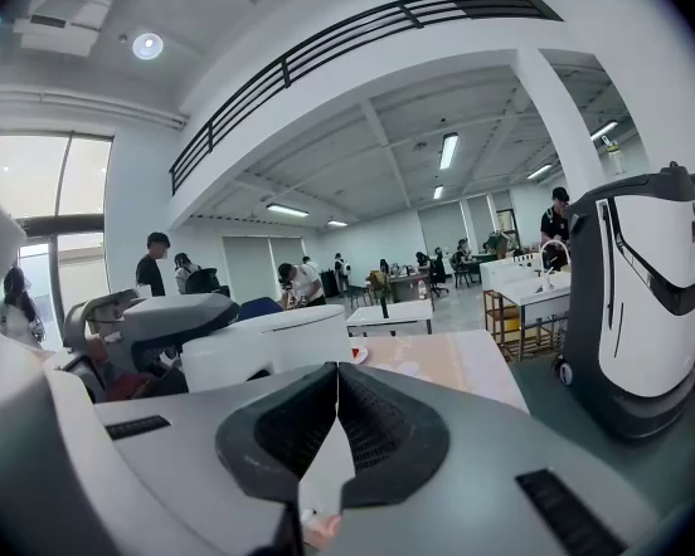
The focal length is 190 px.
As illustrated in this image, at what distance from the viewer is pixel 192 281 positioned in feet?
3.445

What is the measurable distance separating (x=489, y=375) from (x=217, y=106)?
440.1 cm

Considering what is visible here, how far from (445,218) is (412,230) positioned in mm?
1035

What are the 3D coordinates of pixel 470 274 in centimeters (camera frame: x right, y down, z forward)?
(334.5, -5.7, 473.8)

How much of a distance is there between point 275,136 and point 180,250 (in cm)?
313.4

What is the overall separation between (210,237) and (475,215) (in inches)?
266.25

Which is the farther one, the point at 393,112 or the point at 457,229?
the point at 457,229

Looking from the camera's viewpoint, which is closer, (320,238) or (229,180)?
(229,180)

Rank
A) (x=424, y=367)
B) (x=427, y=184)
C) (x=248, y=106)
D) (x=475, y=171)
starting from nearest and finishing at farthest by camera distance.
(x=424, y=367)
(x=248, y=106)
(x=475, y=171)
(x=427, y=184)

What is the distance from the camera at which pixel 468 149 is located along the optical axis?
2.920 metres

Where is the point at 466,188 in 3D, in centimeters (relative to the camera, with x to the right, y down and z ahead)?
(330.1, -242.4, 447.7)

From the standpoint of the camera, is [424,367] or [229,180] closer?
[424,367]

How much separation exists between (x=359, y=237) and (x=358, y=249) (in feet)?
1.132

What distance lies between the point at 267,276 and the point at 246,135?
12.552 ft

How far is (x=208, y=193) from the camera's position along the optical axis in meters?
2.175

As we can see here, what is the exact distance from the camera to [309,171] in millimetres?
2936

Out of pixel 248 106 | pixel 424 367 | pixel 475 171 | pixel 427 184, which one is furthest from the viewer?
pixel 427 184

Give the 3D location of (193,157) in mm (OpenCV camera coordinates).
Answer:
(-2666, -2076, 2353)

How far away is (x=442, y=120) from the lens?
2035 millimetres

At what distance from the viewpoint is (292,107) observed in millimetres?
1410

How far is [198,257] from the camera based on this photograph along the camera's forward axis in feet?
10.964

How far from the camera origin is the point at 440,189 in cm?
441.2

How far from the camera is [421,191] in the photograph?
4704mm
